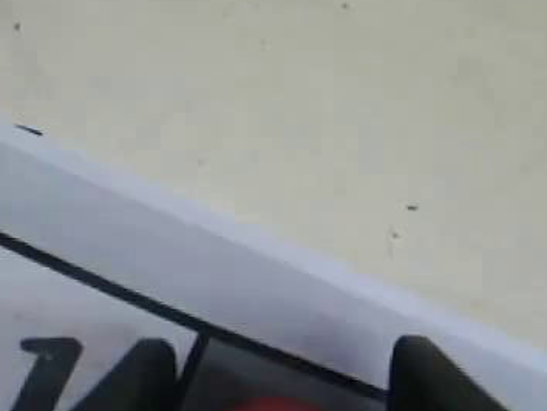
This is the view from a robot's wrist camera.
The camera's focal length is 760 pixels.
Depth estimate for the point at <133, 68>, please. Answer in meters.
Close to 0.15 meters.
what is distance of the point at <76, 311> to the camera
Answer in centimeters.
Looks like 14 centimeters.
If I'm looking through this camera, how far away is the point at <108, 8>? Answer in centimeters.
Approximately 15 centimeters.
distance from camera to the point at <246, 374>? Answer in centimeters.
It's 14 centimeters away.
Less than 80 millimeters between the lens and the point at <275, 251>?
no
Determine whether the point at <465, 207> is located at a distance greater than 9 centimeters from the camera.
yes
